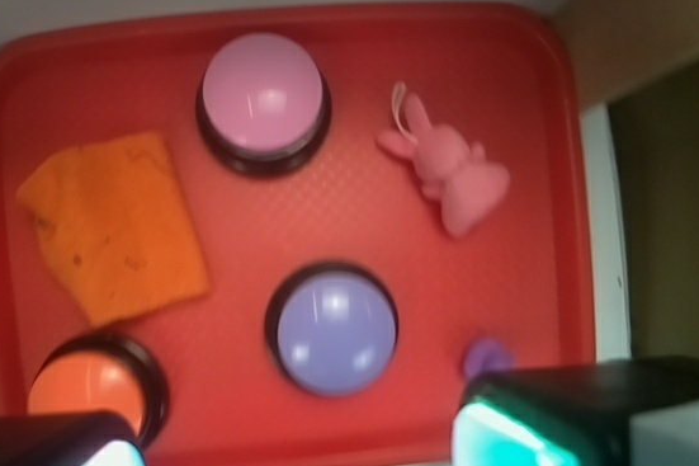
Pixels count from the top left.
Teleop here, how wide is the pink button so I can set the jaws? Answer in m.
0.071 m
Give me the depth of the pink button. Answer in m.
0.240 m
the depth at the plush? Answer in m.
0.252 m
